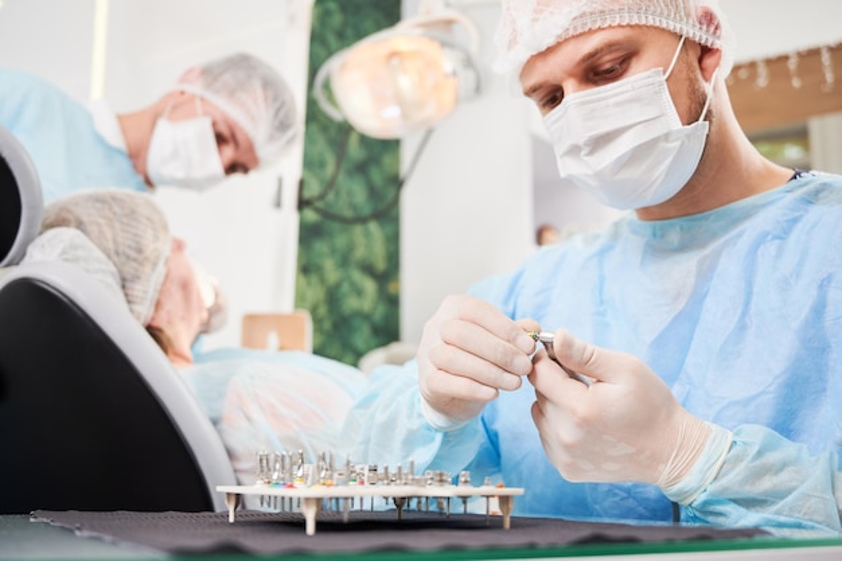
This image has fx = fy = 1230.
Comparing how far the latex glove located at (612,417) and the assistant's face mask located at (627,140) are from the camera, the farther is the assistant's face mask.
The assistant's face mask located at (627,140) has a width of 0.6 feet.
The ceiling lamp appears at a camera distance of 6.2 feet.
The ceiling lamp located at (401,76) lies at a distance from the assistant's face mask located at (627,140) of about 2.1 feet.
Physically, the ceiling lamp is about 0.9 feet in length.
